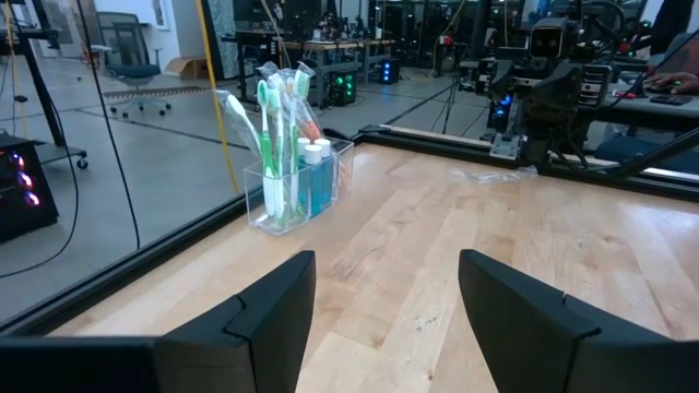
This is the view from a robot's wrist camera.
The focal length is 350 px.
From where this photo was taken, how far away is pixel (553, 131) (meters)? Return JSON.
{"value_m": 0.664}
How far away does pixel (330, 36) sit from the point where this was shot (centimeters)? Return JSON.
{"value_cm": 457.9}
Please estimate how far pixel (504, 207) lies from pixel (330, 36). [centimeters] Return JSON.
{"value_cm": 459.7}
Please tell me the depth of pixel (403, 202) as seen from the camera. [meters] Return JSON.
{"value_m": 0.549}
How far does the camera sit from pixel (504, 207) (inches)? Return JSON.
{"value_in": 21.4}
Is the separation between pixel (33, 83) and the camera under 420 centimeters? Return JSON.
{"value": true}
